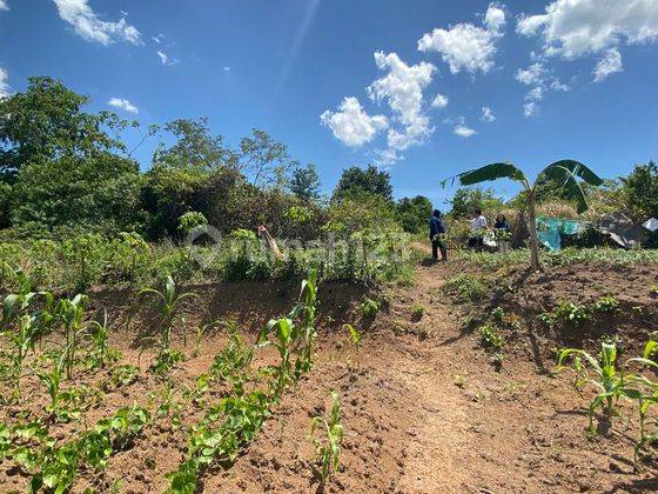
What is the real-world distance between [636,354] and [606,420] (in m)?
2.17

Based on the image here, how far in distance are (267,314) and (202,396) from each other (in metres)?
3.04

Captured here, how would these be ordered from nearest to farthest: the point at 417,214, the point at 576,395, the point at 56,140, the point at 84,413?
the point at 84,413 → the point at 576,395 → the point at 56,140 → the point at 417,214

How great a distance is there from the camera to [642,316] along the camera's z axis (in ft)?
18.1

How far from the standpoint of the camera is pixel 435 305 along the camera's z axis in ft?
22.7

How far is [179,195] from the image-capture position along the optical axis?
12962 mm

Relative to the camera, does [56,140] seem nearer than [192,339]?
No

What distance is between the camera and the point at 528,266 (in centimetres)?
763

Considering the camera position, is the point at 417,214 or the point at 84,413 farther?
the point at 417,214

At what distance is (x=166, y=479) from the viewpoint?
7.59 ft

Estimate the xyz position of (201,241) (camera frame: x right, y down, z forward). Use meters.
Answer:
(-3.93, -0.16, 12.06)

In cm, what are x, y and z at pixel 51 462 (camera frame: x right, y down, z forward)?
(-161, 124, 220)

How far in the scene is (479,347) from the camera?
565 cm

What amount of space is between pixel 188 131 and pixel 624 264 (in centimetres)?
2928

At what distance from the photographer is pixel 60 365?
117 inches

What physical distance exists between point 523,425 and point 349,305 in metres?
2.96

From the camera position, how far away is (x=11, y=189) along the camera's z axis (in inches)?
564

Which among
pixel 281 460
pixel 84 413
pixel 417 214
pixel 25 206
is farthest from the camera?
pixel 417 214

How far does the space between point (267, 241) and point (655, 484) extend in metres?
5.97

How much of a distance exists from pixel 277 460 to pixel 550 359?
4.16 m

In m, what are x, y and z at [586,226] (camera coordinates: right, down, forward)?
(7.98, -0.64, 13.22)

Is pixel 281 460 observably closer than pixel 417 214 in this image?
Yes

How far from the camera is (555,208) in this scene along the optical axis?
53.0ft
